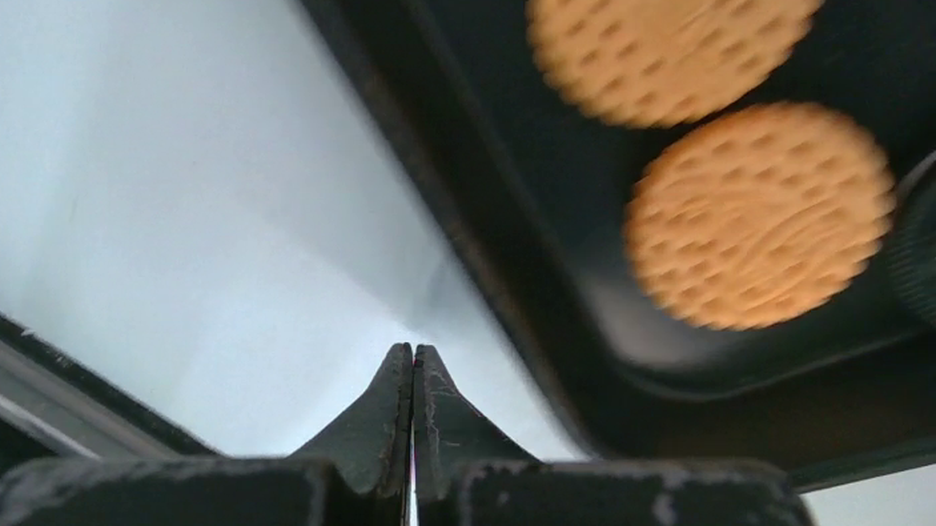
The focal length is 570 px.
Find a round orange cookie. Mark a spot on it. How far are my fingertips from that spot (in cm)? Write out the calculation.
Where the fingertips would meet: pixel (413, 359), depth ≈ 14.9 cm
Round orange cookie: pixel (763, 203), depth ≈ 11.8 cm
Ahead = object depth − fingertip depth = 11.8 − 14.9 = -3.1 cm
Right of the fingertips ≈ 7.3 cm
Down from the fingertips ≈ -3.6 cm
Total distance = √(ahead² + right² + down²) = √((-3.1)² + 7.3² + (-3.6)²) = 8.7 cm
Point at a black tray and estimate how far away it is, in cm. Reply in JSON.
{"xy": [834, 394], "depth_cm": 13.8}
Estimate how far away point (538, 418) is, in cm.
16.5
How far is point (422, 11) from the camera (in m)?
0.123
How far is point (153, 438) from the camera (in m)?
0.212
